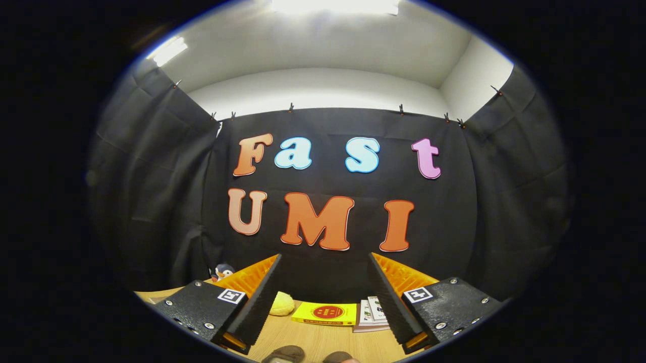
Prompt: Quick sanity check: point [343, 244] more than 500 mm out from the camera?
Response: yep

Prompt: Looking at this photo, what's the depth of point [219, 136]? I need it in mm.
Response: 1158 mm

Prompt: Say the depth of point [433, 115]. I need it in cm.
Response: 137.7 cm

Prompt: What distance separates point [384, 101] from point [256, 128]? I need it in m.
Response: 1.287 m

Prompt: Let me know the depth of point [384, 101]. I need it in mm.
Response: 1432 mm

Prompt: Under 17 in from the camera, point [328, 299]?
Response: nope

